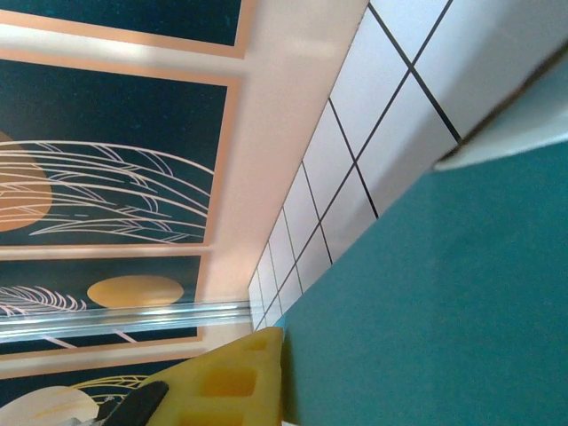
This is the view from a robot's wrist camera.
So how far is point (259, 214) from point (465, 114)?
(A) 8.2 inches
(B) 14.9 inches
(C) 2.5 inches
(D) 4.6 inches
(B) 14.9 inches
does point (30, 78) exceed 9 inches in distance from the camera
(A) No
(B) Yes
(B) Yes
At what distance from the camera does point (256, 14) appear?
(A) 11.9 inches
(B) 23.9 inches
(A) 11.9 inches
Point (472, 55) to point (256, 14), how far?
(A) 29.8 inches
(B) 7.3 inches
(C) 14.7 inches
(B) 7.3 inches
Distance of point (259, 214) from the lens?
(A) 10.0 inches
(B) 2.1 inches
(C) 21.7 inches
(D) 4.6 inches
(C) 21.7 inches
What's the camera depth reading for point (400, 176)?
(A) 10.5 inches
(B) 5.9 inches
(A) 10.5 inches
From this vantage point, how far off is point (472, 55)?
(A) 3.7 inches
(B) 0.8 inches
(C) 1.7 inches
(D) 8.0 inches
(D) 8.0 inches
